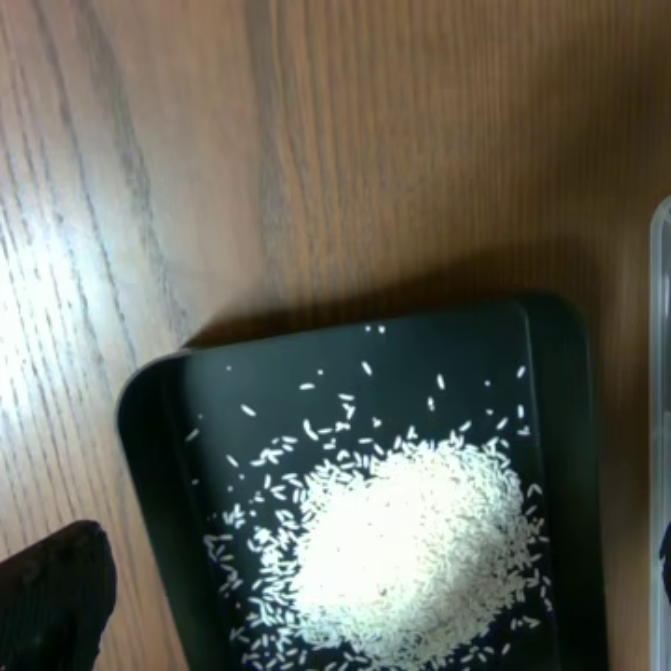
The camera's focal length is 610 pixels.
Q: Where is the black tray near (468, 345) left-right relative to the gripper fingers, and how far? (in millimeters) Number only. Positive means right.
A: 39
Q: In gripper-forward terms, how far away is the black tray near (468, 345) from the tips? (in millimeters) Number only.
A: 179
